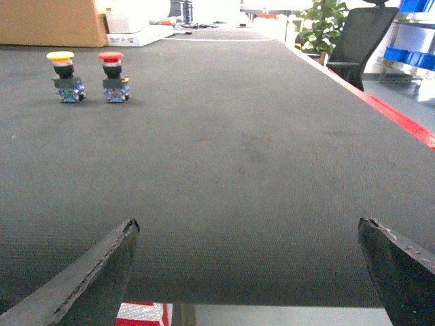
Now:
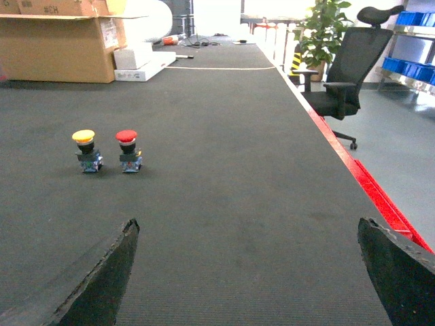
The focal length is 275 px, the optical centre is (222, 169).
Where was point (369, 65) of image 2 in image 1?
[373, 45]
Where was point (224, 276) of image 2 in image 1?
[224, 180]
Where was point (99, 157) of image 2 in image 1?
[80, 86]
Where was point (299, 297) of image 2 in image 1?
[321, 199]
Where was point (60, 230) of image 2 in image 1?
[24, 144]
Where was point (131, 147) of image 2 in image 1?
[116, 70]
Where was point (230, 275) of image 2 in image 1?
[231, 179]
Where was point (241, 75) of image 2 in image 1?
[241, 43]
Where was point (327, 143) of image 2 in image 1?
[338, 85]
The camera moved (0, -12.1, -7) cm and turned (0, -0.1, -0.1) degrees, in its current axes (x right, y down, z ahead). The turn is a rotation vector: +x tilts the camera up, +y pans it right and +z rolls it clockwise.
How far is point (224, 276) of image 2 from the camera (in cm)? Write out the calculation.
Same point in image 1: (224, 180)
Lens distortion: small
Corrected for the turn = (224, 180) rotated by (0, 0.1, 0.1) degrees = (224, 180)
Shift in y = 180 − 276 = -96 px
Pixels from centre = 180 − 169 = 11 px
Depth = (focal length × move down − pixels from centre × move ahead) ÷ shift = (275 × (-12.1) − 11 × (-7)) ÷ (-96) = (-3327.5 − (-77)) ÷ (-96) = -3250.5 ÷ (-96) = 33.9 cm
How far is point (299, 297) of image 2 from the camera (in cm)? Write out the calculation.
Same point in image 1: (321, 199)
Lens distortion: small
Corrected for the turn = (321, 199) rotated by (0, 0.1, 0.1) degrees = (321, 199)
Shift in y = 199 − 297 = -98 px
Pixels from centre = 199 − 169 = 30 px
Depth = (focal length × move down − pixels from centre × move ahead) ÷ shift = (275 × (-12.1) − 30 × (-7)) ÷ (-98) = (-3327.5 − (-210)) ÷ (-98) = -3117.5 ÷ (-98) = 31.8 cm
